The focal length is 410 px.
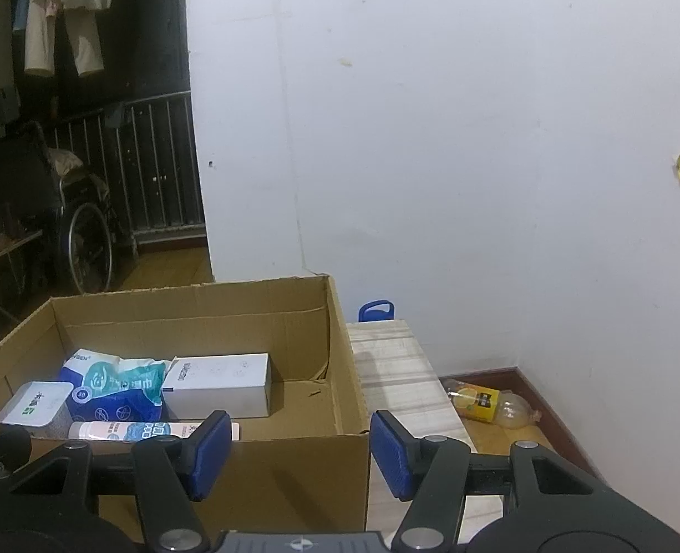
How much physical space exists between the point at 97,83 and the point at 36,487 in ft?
7.65

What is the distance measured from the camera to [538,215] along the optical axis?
0.83 m

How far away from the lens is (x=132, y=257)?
6.914 feet

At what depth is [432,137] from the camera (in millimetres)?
765

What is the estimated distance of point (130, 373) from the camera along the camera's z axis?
328mm

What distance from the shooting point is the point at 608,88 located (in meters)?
0.58

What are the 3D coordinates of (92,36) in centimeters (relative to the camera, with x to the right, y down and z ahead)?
(-114.5, -122.0, 151.8)

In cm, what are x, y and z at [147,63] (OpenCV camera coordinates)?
(-96.4, -115.3, 181.9)

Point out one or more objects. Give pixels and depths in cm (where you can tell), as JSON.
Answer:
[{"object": "yellow drink bottle", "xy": [488, 403], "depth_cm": 92.1}, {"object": "open cardboard box", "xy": [350, 364]}, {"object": "pink-and-white tube", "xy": [122, 431]}, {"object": "green label", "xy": [36, 406], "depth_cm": 25.1}, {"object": "blue-and-teal packet", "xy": [117, 389], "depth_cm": 30.4}, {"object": "pale wooden stool", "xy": [394, 375], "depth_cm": 41.3}]

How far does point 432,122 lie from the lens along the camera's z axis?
75.7 centimetres

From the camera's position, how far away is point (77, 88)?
1749mm

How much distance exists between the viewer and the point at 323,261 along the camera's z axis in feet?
2.77

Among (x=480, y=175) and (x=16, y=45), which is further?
(x=16, y=45)

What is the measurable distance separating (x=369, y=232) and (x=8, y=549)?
80.1 centimetres

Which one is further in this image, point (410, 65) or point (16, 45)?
point (16, 45)

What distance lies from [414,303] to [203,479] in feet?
2.63

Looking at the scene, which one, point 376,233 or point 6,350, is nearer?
point 6,350

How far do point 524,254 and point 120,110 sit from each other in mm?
2023
